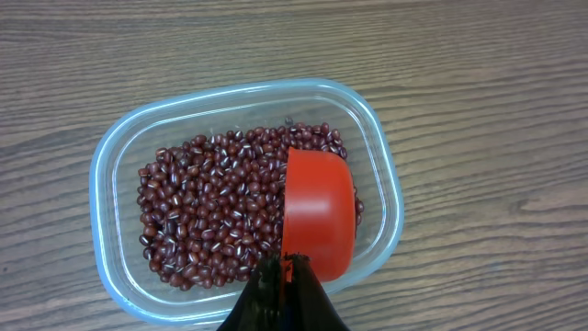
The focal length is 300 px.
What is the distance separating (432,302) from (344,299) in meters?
0.068

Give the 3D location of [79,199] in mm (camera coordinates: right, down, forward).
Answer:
(-153, 25, 213)

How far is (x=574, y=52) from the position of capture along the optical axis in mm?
294

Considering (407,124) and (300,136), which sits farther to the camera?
(407,124)

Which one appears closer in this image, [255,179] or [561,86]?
[255,179]

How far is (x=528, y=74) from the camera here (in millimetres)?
282

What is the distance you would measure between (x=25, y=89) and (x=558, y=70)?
1.535ft

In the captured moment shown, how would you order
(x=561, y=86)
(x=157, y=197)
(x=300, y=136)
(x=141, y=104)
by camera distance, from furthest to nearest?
1. (x=561, y=86)
2. (x=141, y=104)
3. (x=300, y=136)
4. (x=157, y=197)

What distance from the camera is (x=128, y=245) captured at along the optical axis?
155mm

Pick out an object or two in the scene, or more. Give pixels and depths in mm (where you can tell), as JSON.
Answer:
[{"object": "red-brown beans", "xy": [212, 211], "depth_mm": 167}, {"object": "red scoop", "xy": [317, 211]}, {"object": "clear tub", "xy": [102, 175]}]

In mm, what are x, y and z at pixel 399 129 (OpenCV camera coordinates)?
(92, -30, 253)

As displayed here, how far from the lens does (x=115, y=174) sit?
6.08 inches

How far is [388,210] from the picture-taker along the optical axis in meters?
0.163

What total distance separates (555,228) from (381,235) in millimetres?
194

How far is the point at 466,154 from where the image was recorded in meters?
0.255

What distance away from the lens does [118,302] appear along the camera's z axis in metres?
0.136

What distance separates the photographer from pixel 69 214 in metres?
0.210

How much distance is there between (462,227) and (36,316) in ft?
1.026
